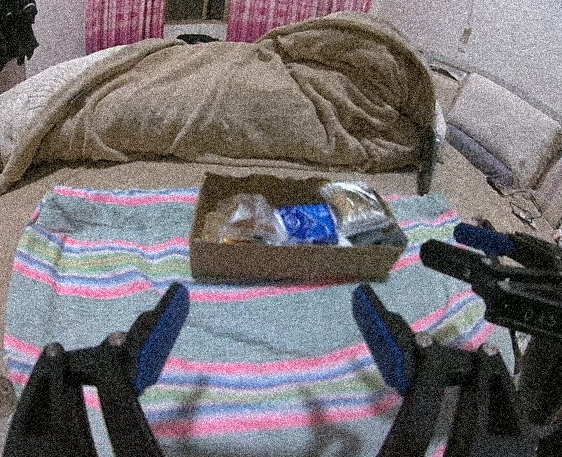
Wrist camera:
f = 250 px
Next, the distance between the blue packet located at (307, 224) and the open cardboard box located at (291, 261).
1.9 inches.
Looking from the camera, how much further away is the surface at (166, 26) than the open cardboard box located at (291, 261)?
60.1 inches.
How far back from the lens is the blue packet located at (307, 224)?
11.4 inches.
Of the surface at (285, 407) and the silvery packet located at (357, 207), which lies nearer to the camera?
The surface at (285, 407).
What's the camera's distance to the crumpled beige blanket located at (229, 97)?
17.9 inches.
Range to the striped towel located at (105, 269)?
10.2 inches.
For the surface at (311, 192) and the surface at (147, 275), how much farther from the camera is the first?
3.7 inches.
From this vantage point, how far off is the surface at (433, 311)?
11.4 inches.
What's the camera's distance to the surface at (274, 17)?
76.4 inches.
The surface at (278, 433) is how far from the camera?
5.4 inches.
